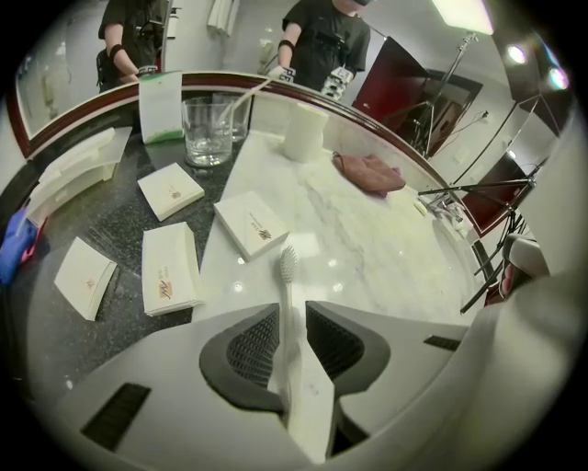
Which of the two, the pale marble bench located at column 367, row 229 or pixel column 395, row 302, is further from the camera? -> The pale marble bench located at column 367, row 229.
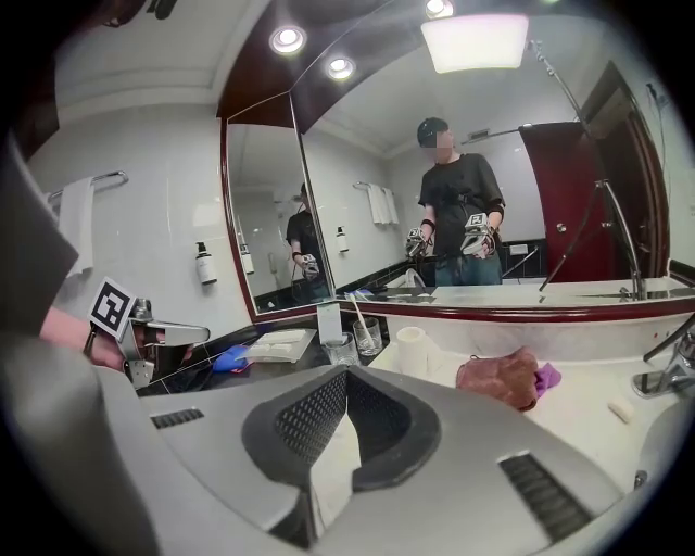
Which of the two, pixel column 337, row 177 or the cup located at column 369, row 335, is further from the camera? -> Pixel column 337, row 177.
